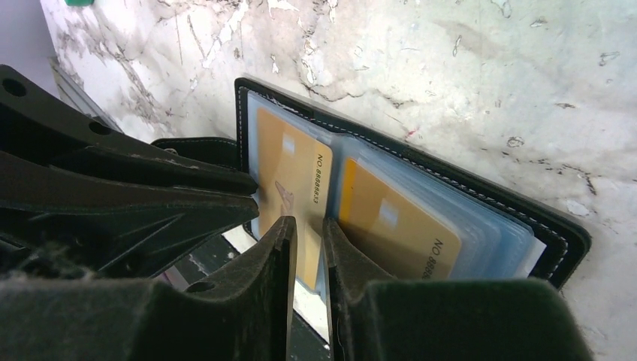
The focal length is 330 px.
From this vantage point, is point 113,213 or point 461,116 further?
point 113,213

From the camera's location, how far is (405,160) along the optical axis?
11.4cm

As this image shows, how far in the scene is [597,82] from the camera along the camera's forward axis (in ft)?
0.247

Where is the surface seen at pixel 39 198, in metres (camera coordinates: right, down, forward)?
(-0.103, 0.006, 0.118)

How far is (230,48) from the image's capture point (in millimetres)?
170

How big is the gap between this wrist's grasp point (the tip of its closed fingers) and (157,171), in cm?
8.0

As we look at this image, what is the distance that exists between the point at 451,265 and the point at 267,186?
0.336 feet

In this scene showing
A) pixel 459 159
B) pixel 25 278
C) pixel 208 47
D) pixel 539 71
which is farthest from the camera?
pixel 208 47

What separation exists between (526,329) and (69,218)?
0.170 m

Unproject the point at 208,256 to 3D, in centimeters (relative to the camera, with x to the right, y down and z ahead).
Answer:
(-10.3, 6.7, 29.8)

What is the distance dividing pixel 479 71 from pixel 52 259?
175mm

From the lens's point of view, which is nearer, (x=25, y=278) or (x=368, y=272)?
(x=368, y=272)

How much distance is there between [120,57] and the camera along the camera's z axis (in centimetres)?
29.1

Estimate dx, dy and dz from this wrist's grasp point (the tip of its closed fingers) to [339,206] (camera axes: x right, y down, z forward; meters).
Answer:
(0.013, -0.009, -0.012)

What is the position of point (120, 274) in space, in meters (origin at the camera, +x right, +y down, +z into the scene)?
(-0.101, 0.047, 0.163)

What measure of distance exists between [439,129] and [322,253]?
0.266 ft

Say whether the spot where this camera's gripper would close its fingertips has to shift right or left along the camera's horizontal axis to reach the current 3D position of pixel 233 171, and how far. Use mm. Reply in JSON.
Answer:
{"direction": "left", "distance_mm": 43}

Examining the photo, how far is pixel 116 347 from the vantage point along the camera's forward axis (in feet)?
0.098

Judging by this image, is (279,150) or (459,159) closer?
(459,159)

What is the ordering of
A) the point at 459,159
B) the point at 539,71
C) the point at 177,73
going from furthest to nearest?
1. the point at 177,73
2. the point at 459,159
3. the point at 539,71

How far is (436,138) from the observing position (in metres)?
0.108

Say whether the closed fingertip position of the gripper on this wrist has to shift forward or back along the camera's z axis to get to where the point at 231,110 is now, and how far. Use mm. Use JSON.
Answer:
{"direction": "forward", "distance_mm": 40}

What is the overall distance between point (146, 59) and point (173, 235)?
6.37 inches

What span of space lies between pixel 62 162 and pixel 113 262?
5.1 centimetres

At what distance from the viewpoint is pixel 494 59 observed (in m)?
0.088

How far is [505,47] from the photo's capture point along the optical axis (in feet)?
0.281

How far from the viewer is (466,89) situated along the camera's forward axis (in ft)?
0.314
